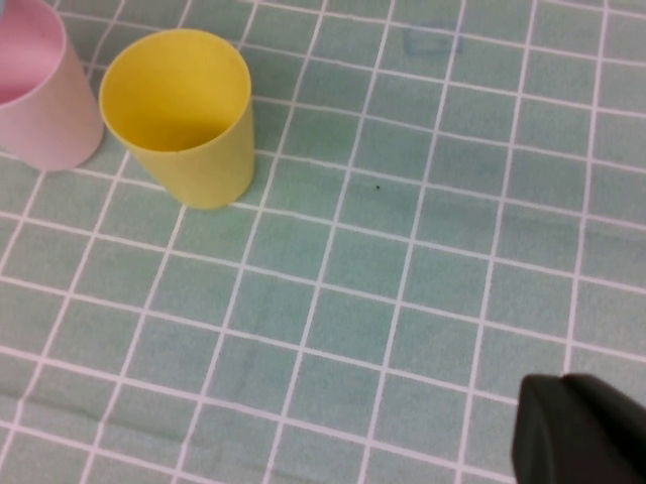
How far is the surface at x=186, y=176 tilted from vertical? 7°.
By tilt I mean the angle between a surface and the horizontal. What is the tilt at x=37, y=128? 83°.
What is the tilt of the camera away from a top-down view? 22°.
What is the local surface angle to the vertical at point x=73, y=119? 6°.
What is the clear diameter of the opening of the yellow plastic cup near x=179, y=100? 72 millimetres.
